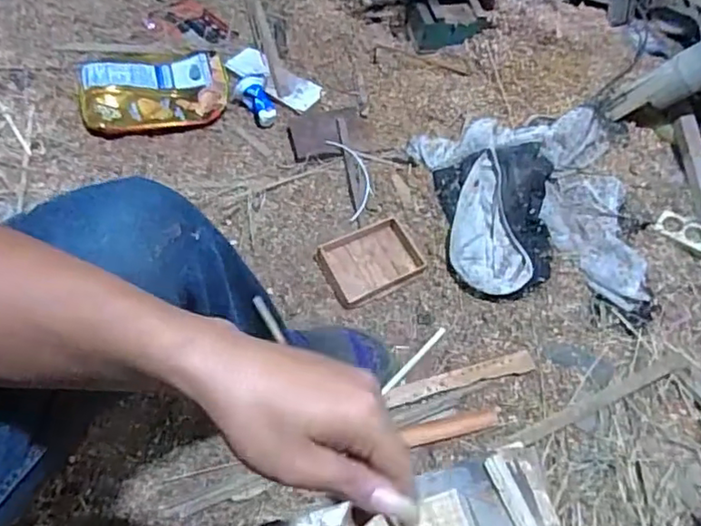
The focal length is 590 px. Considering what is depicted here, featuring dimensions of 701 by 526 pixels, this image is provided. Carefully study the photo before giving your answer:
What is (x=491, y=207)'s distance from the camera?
41.03 inches

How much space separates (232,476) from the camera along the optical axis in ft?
2.789

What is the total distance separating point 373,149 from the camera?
1182 mm

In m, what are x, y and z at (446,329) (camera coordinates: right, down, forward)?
(0.166, 0.114, 1.003)

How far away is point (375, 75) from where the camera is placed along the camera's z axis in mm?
1279

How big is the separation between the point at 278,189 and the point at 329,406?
0.833 metres

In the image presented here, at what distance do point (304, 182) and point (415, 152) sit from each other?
0.224m

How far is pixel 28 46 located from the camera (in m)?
1.282

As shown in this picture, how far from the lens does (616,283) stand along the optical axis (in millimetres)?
1027

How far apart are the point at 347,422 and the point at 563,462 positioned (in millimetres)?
660

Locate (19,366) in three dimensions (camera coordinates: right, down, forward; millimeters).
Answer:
(-193, 61, 354)

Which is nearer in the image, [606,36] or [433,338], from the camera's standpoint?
[433,338]

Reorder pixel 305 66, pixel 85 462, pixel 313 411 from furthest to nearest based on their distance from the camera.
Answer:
pixel 305 66, pixel 85 462, pixel 313 411

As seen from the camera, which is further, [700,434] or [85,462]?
[700,434]

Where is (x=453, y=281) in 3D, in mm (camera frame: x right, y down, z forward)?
(184, 33, 1036)

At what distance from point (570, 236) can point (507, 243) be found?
116 millimetres

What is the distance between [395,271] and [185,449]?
1.459 feet

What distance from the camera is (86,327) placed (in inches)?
13.25

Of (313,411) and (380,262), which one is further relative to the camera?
(380,262)

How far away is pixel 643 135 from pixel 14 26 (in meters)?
1.390

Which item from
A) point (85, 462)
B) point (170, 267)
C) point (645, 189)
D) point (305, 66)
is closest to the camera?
point (170, 267)

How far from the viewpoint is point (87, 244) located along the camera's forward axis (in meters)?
0.433

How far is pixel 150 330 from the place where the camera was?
334mm
